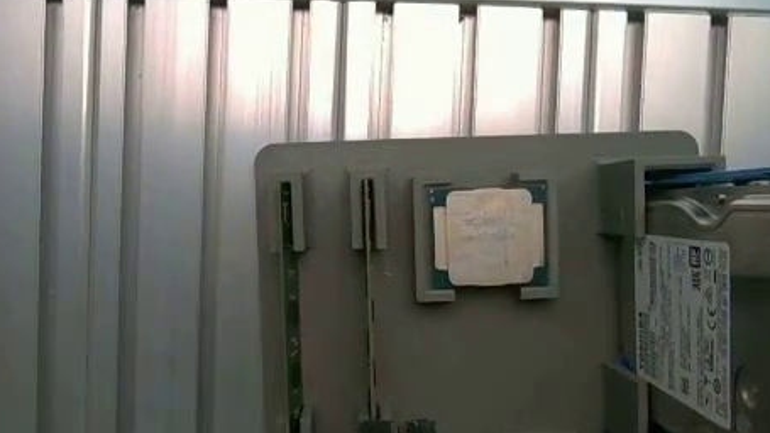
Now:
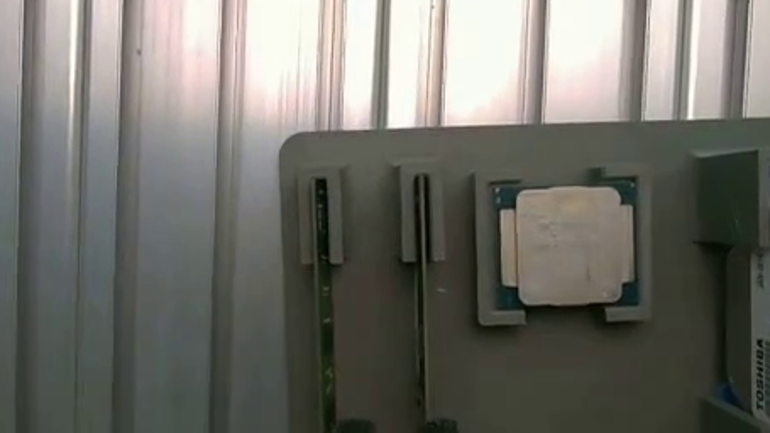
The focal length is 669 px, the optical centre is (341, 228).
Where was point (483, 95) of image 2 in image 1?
[424, 110]
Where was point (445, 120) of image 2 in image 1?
[393, 131]
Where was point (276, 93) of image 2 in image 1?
[253, 109]
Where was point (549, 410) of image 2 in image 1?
[476, 372]
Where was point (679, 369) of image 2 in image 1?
[584, 339]
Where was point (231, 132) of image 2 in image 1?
[215, 141]
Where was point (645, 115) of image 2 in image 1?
[558, 126]
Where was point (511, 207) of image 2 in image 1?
[442, 205]
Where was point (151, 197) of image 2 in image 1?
[149, 196]
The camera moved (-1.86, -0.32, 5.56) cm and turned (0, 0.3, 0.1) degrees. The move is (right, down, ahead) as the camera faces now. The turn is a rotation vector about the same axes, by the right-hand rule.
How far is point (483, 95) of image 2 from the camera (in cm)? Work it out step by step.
In image 1: (424, 110)
Lens distortion: small
With the camera's turn undone = (424, 110) rotated by (0, -0.3, -0.1) degrees = (420, 110)
Parallax in x = 420 - 483 = -63 px
Pixels from centre = 420 - 341 = 79 px
Depth = (focal length * move right - pixels from centre * move ahead) / parallax = (669 * (-1.86) - 79 * 5.56) / (-63) = (-1244.34 - 439.24) / (-63) = -1683.58 / (-63) = 26.7 cm
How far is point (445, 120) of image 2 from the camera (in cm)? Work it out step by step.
In image 1: (393, 131)
Lens distortion: small
With the camera's turn undone = (393, 131) rotated by (0, -0.3, -0.1) degrees = (389, 131)
Parallax in x = 389 - 445 = -56 px
Pixels from centre = 389 - 341 = 48 px
Depth = (focal length * move right - pixels from centre * move ahead) / parallax = (669 * (-1.86) - 48 * 5.56) / (-56) = (-1244.34 - 266.88) / (-56) = -1511.22 / (-56) = 27.0 cm
